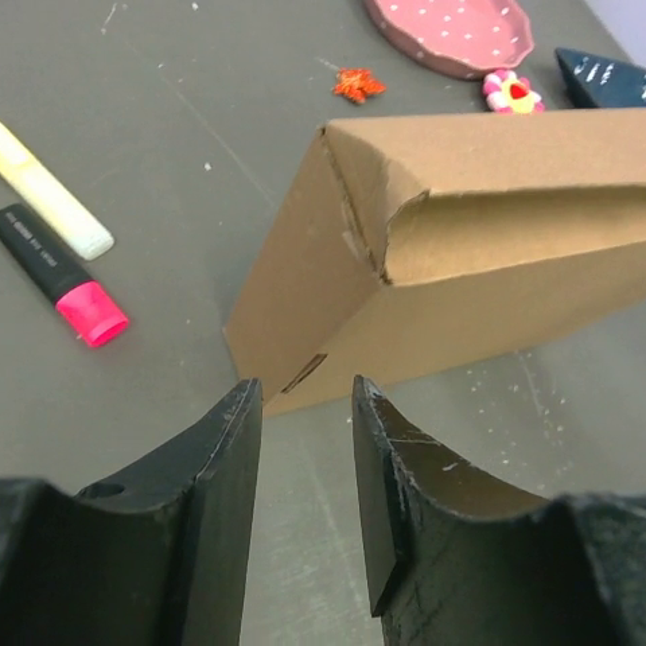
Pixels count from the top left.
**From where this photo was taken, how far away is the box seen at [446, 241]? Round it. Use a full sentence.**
The photo places the box seen at [446, 241] at a depth of 19cm.

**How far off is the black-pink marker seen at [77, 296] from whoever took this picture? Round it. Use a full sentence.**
The distance from the camera to the black-pink marker seen at [77, 296] is 30cm.

